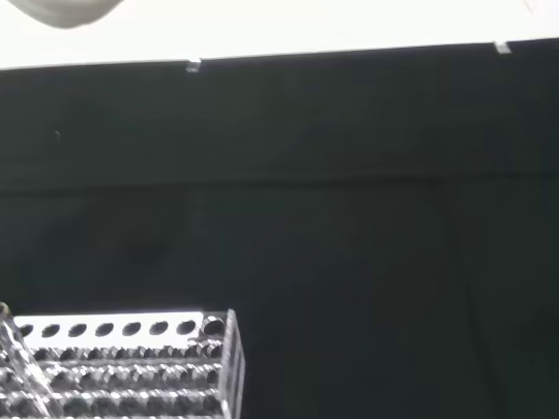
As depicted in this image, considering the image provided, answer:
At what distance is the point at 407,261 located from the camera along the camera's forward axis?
688 millimetres

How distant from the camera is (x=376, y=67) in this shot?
1.017 m

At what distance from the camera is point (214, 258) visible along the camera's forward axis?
28.02 inches

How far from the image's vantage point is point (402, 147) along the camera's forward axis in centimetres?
84.8

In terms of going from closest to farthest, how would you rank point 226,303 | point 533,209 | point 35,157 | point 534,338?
point 534,338 → point 226,303 → point 533,209 → point 35,157

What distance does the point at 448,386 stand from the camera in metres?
0.568

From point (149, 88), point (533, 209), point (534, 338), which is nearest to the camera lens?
point (534, 338)

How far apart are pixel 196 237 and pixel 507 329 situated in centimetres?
35.2

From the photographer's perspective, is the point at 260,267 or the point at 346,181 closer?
the point at 260,267

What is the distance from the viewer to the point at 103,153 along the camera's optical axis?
88.4 centimetres

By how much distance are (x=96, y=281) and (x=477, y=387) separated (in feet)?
1.330

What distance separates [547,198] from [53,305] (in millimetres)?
571

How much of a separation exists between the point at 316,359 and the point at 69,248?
0.327 m

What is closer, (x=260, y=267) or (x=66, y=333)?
(x=66, y=333)

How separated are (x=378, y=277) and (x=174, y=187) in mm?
297

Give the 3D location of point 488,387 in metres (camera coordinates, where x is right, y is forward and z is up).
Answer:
(0.185, 0.565, -0.158)

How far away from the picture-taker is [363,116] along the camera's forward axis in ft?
2.990

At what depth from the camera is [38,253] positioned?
73.8 centimetres

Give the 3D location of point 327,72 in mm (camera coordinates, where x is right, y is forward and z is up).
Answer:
(78, 1015, 221)

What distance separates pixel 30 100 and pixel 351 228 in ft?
1.909

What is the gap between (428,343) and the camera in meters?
0.604

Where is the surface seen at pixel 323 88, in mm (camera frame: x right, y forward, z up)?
(68, 980, 189)

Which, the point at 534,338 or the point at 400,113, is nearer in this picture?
the point at 534,338
